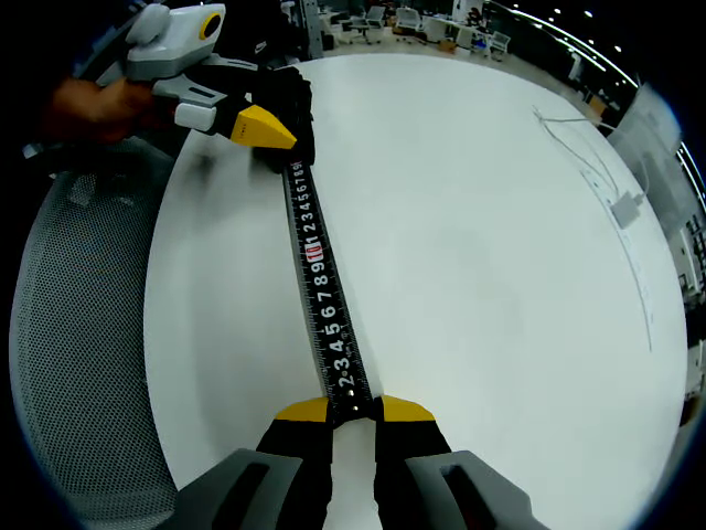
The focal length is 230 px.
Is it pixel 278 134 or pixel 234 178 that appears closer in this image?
pixel 278 134

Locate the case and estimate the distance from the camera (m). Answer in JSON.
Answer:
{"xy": [291, 99], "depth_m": 0.150}

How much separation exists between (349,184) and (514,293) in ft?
0.498

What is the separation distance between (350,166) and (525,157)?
21.8cm

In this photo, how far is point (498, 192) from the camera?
175 millimetres

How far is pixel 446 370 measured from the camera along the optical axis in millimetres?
127

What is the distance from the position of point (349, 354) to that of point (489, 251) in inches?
4.94

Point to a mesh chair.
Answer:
(76, 364)

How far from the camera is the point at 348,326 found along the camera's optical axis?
121mm

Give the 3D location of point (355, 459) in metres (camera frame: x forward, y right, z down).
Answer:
(0.109, 0.000, 0.106)

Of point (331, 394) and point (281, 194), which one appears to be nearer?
point (331, 394)

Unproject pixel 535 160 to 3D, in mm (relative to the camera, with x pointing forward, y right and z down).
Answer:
(199, 224, -150)

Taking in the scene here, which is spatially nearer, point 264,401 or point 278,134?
point 264,401

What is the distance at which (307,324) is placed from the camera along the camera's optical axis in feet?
0.442

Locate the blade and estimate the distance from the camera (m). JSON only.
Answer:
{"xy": [320, 287], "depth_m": 0.130}

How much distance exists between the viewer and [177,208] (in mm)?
178

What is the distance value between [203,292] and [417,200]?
177mm

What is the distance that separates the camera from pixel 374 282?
147 millimetres

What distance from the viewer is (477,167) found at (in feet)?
0.609

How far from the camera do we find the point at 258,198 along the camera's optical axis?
174 millimetres
